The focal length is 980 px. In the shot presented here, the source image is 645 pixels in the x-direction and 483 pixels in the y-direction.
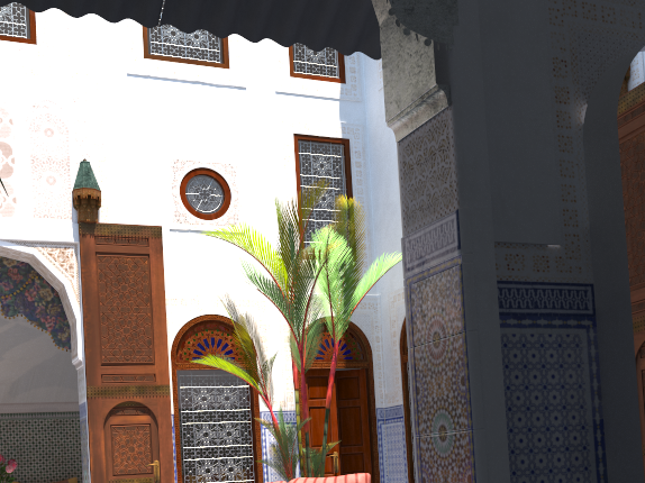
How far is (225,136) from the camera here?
7.60 m

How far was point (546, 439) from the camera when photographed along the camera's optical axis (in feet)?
8.64

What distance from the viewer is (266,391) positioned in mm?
6604

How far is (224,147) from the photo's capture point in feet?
24.9

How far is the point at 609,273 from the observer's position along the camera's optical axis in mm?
2757

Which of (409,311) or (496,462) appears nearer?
(496,462)

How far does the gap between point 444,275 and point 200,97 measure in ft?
17.9

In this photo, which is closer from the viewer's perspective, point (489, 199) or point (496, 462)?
point (496, 462)

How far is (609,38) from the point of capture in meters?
3.04

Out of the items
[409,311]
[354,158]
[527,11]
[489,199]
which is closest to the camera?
[489,199]

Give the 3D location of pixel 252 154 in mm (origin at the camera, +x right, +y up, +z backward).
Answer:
(-524, 632, -7655)

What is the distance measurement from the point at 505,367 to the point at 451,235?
47cm

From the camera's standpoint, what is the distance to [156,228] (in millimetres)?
7138

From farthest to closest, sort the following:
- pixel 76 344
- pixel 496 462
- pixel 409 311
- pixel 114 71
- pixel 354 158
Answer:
pixel 354 158
pixel 114 71
pixel 76 344
pixel 409 311
pixel 496 462

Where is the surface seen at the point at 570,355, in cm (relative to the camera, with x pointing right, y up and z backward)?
(69, -32, -273)

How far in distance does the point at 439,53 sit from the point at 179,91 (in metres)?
5.26

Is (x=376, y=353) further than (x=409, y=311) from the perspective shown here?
Yes

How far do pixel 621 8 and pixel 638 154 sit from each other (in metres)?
2.07

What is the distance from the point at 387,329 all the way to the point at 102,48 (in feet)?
9.44

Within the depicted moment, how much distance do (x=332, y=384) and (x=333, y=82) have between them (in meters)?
2.65

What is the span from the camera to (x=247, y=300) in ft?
24.1

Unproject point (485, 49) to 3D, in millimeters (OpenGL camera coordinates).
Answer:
(451, 515, -2835)

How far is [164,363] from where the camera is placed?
6.91 meters
